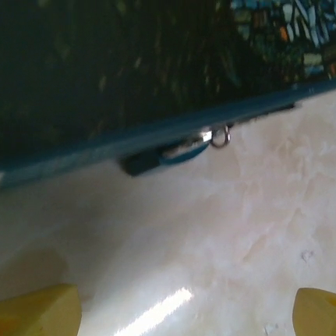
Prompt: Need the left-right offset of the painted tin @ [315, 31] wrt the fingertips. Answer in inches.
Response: right by 1.2 in

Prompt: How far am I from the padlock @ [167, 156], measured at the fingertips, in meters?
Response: roughly 0.047 m

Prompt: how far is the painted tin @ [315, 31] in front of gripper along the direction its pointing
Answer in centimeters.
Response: roughly 1.5 cm

